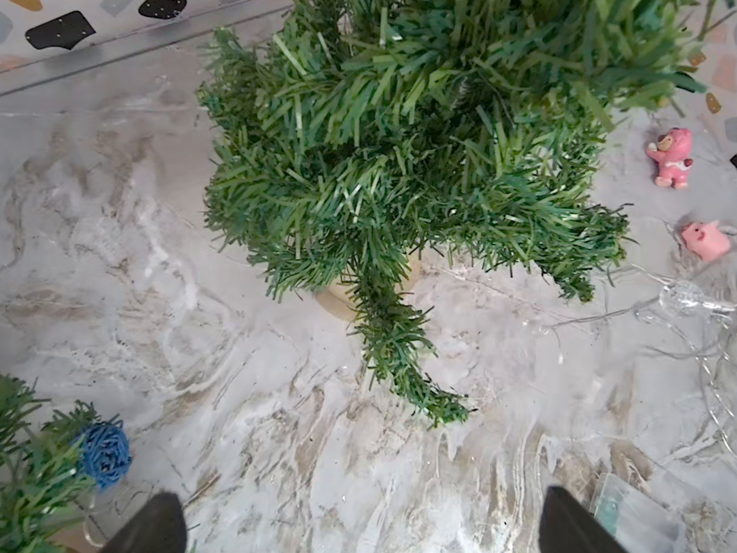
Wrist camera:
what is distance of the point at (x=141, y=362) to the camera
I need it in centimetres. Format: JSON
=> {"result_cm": 37.4}
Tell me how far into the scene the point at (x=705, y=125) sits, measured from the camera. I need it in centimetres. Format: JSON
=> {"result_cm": 61.5}
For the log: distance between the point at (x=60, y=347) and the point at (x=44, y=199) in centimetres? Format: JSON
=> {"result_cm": 12.4}
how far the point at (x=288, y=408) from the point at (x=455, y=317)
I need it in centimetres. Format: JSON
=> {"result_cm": 17.0}
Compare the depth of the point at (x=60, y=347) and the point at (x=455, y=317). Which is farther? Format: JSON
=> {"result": "point at (x=455, y=317)"}
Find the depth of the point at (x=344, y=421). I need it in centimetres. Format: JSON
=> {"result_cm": 39.3}
